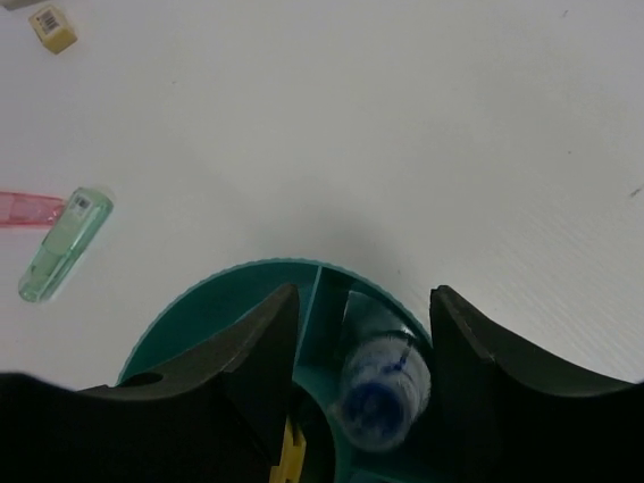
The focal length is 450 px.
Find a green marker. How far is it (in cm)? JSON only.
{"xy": [89, 207], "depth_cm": 30.5}
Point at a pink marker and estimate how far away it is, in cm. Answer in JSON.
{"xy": [21, 209], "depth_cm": 31.8}
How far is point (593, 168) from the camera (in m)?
0.28
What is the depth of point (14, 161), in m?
0.33
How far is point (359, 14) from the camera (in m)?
0.33
